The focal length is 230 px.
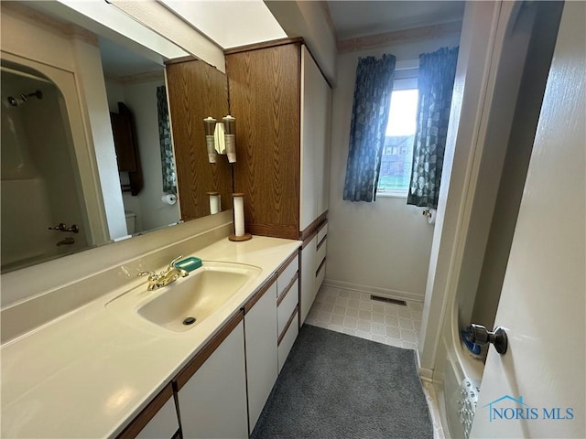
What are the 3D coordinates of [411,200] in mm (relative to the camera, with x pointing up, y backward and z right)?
(174, -2129, 1100)

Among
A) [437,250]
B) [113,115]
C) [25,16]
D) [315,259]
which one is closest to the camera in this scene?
[25,16]

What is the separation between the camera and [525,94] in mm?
1106

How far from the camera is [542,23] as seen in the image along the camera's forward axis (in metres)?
1.02

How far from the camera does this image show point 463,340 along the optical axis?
1.30 metres

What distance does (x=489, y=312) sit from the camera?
132 cm

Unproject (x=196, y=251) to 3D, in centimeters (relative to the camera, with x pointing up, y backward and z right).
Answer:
(-20, -144, -61)

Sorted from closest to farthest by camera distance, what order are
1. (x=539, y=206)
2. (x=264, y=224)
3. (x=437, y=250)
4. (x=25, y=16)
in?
(x=539, y=206)
(x=25, y=16)
(x=437, y=250)
(x=264, y=224)

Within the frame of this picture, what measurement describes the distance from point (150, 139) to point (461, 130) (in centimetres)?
162

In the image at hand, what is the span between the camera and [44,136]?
775 mm

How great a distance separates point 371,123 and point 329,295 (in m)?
1.79

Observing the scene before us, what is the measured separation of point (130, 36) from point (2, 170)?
0.79 meters

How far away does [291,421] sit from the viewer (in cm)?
128

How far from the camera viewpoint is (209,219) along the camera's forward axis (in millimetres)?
1612

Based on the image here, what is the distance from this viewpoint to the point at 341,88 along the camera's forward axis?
2234 mm

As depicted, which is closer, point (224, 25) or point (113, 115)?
point (113, 115)

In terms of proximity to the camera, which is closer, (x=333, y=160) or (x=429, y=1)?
(x=429, y=1)

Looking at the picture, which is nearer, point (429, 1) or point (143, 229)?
point (143, 229)

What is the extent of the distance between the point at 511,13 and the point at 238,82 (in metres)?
1.45

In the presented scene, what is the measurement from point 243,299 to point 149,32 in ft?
4.50

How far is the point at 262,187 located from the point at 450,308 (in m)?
1.44

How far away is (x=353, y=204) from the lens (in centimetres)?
244

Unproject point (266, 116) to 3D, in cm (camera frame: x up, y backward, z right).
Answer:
(71, -159, -18)
